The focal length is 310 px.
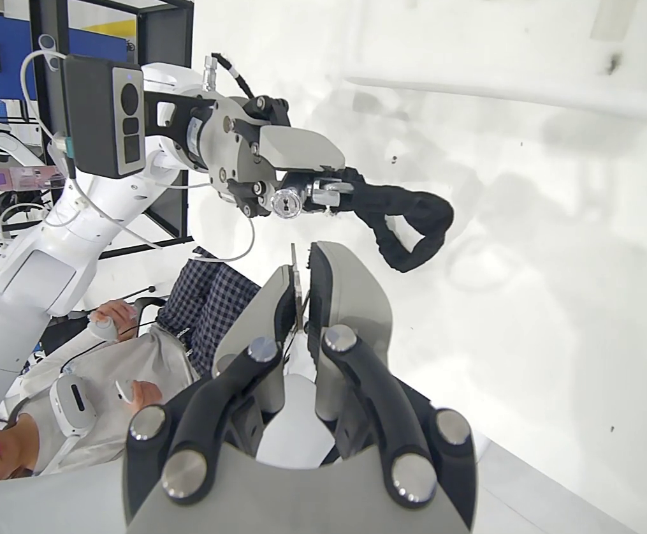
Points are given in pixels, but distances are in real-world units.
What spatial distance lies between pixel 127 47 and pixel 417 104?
6.928ft

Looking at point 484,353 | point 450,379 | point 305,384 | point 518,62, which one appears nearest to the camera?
point 518,62

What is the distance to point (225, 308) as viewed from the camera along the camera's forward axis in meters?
0.84

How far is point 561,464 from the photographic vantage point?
34.2 cm

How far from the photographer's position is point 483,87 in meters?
0.28

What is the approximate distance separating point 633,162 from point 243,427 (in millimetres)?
362

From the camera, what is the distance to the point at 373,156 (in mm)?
397

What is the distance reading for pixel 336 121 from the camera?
41.6 centimetres

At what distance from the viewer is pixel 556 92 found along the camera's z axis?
24.4 centimetres

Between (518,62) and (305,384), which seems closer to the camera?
(518,62)

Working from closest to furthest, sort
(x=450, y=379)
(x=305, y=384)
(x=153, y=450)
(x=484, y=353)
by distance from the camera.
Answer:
(x=153, y=450)
(x=484, y=353)
(x=450, y=379)
(x=305, y=384)

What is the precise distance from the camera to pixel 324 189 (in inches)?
7.03

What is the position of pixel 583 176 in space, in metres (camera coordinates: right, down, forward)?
(0.241, -0.084, 0.274)

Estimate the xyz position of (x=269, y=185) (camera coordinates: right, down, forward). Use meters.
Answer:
(-0.038, -0.057, 0.212)

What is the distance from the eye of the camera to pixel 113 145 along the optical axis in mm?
172

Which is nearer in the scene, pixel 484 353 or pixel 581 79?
pixel 581 79

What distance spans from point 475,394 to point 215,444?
1.350ft

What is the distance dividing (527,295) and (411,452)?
334 millimetres

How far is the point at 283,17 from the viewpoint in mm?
417

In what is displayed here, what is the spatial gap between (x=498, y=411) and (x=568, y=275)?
0.621ft

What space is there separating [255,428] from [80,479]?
40.7 centimetres

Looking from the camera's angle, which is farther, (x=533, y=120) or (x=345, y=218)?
(x=345, y=218)

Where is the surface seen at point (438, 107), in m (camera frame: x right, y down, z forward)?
(0.128, -0.179, 0.336)
